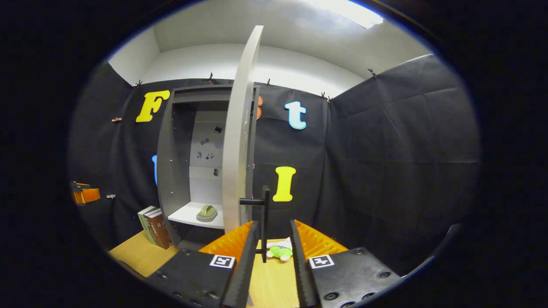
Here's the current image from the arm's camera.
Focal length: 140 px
Looking at this photo, is the spot at pixel (225, 251) or the spot at pixel (268, 70) farther from where the picture was taken?
(A) the spot at pixel (268, 70)
(B) the spot at pixel (225, 251)
A
What's the distance from my viewpoint to the spot at pixel (287, 112)?
(A) 1147 mm
(B) 673 mm
A
I want to know how far the spot at pixel (344, 205) is from the camera.
(A) 182 mm
(B) 871 mm
(C) 516 mm
(D) 306 mm
B
